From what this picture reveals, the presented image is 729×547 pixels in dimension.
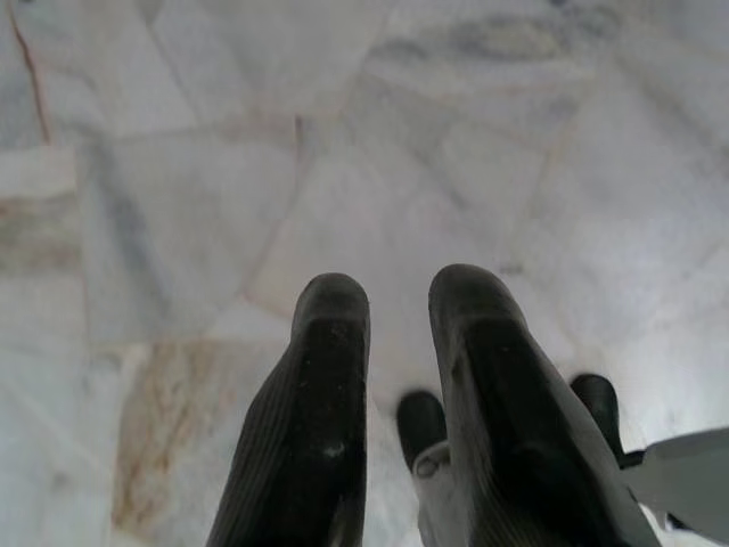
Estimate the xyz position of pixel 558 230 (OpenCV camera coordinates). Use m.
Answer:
(0.270, -0.060, 0.656)

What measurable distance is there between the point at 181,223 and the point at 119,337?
188mm

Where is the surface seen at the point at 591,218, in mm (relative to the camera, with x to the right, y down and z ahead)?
(319, -78, 658)

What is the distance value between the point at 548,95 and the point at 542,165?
0.108 m

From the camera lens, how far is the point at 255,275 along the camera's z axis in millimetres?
665

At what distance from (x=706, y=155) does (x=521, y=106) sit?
10.93 inches

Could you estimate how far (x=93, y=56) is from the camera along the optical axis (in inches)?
29.23

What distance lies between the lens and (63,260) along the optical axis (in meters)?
0.681

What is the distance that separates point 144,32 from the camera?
0.739 meters

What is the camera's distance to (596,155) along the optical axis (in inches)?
26.22

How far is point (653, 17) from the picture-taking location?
2.251ft

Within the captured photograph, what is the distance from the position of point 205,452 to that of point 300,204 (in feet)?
1.237

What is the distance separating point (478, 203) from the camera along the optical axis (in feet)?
2.172

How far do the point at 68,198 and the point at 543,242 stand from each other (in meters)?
0.709

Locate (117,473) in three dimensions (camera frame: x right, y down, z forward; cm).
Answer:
(-35.6, 28.4, 64.7)

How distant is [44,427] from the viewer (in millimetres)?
656

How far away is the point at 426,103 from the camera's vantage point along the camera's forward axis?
26.75 inches

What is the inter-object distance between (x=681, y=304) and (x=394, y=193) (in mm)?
435
